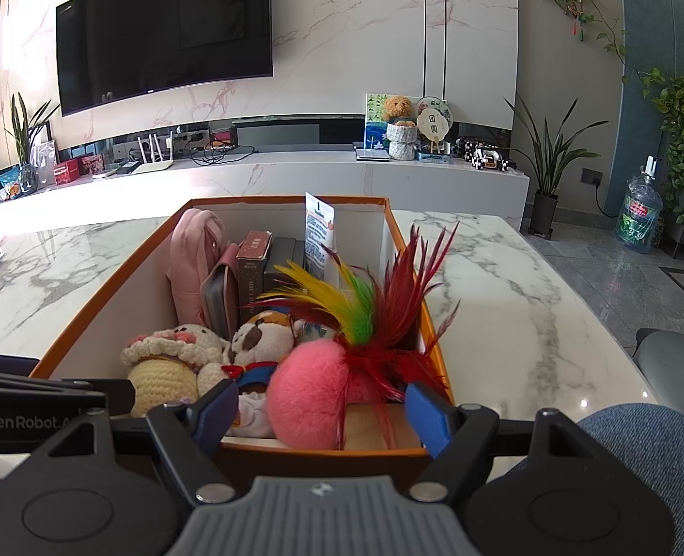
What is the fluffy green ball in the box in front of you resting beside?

The fluffy ball is pink, not green, and it rests beside a stuffed toy and some feathers.

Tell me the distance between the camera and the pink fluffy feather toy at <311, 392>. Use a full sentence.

The camera is 0.20 m from the pink fluffy feather toy at <311, 392>.

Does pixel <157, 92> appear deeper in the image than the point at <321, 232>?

yep

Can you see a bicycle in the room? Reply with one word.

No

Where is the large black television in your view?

On the marble-patterned wall

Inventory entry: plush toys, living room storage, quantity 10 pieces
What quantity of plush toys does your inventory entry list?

The inventory entry lists 10 pieces.

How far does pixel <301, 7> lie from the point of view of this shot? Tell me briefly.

Roughly 1.34 m from the viewpoint.

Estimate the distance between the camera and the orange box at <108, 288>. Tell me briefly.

Depth: 0.21 m.

